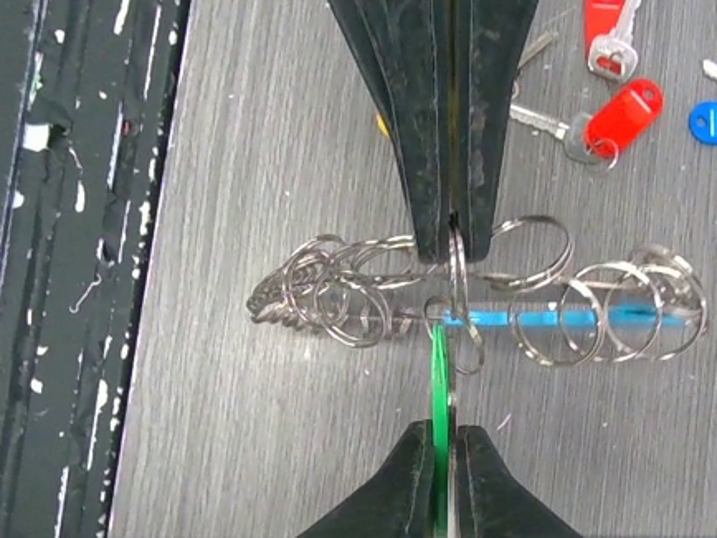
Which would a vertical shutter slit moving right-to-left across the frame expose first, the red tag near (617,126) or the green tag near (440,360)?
the red tag
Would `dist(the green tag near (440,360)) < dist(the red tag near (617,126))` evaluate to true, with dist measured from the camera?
yes
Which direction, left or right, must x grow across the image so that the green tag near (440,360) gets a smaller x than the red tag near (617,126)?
right
